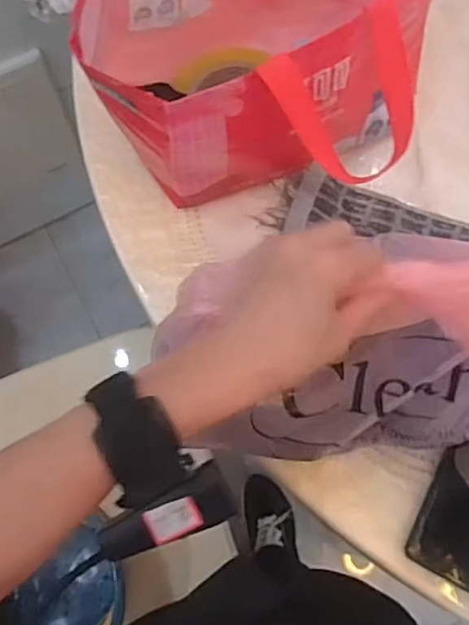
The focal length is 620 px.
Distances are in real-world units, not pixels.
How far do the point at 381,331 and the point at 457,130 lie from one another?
32.1 centimetres

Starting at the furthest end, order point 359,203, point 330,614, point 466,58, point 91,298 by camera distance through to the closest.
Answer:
point 91,298 > point 330,614 > point 466,58 > point 359,203

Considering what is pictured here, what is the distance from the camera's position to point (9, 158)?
1.271m

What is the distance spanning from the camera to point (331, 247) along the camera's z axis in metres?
0.330

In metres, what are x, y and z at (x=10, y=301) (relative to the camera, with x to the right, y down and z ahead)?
(-0.496, -0.027, 1.378)

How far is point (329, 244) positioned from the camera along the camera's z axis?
1.085 ft

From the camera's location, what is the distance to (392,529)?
521 mm

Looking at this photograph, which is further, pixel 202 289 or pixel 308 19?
pixel 308 19

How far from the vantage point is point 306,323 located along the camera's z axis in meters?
0.323

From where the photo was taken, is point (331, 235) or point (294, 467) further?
point (294, 467)

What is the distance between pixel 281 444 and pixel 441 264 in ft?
0.584

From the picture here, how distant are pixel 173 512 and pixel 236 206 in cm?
34.6

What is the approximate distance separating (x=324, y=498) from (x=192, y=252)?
0.803 ft

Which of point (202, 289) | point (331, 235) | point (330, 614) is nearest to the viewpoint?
point (331, 235)

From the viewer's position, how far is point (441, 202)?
0.610 metres

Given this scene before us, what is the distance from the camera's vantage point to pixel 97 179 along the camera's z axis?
0.605m

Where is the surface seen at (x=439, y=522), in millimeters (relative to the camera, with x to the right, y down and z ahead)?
(241, 245, 754)

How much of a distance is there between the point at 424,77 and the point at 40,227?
100.2 cm

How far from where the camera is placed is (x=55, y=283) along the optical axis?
140.7cm

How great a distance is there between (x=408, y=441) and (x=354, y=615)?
91.5 cm

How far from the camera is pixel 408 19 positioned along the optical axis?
1.693 feet

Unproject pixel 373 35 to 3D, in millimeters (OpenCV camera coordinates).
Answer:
(108, -215, 472)

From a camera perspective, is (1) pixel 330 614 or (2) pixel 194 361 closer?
(2) pixel 194 361
